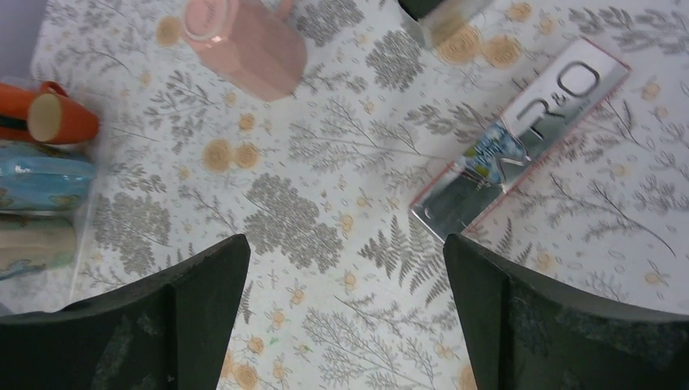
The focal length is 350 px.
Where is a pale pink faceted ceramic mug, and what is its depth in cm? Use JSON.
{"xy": [249, 48], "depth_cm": 30.4}
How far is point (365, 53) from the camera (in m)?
0.361
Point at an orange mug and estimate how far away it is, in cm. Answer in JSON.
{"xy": [44, 117], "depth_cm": 43.2}
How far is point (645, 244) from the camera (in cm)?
28.0
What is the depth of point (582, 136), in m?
0.297
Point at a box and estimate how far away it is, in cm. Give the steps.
Location: (584, 73)
Endpoints: (429, 230), (606, 53)
Apparent span = √((606 - 429)² + (230 - 53)²) = 250 px
Real span ≈ 18.6 cm
Depth = focal length · real span / apparent span = 350 · 18.6 / 250 = 26.0 cm
